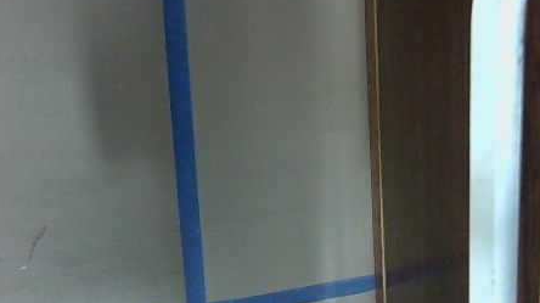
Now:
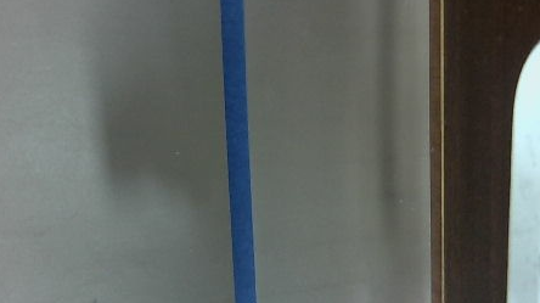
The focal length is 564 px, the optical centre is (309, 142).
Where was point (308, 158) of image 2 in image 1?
[247, 93]
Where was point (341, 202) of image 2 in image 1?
[280, 135]
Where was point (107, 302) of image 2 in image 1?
[57, 228]
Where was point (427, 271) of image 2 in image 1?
[363, 201]
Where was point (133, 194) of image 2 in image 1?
[78, 125]
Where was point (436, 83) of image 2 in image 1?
[368, 22]
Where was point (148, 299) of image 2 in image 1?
[97, 226]
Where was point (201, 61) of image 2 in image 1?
out of view
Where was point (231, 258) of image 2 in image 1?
[176, 187]
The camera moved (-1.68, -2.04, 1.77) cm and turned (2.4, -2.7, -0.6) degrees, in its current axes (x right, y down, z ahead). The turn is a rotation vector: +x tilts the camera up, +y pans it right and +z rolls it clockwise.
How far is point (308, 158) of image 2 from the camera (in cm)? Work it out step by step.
Match in image 1: (247, 93)
Lens distortion: small
Without the rotation = (247, 93) rotated by (-2.4, 2.7, 0.6) degrees = (274, 116)
Shift in y = 116 - 158 = -42 px
Pixels from centre = 116 - 142 = -26 px
Depth = (focal length * move down - pixels from centre * move ahead) / shift = (564 * (-2.04) - (-26) * 1.77) / (-42) = (-1150.56 - (-46.02)) / (-42) = -1104.54 / (-42) = 26.3 cm
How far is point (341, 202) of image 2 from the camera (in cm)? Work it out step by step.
Match in image 1: (280, 135)
Lens distortion: small
Without the rotation = (280, 135) rotated by (-2.4, 2.7, 0.6) degrees = (307, 158)
Shift in y = 158 - 202 = -44 px
Pixels from centre = 158 - 142 = 16 px
Depth = (focal length * move down - pixels from centre * move ahead) / shift = (564 * (-2.04) - 16 * 1.77) / (-44) = (-1150.56 - 28.32) / (-44) = -1178.88 / (-44) = 26.8 cm
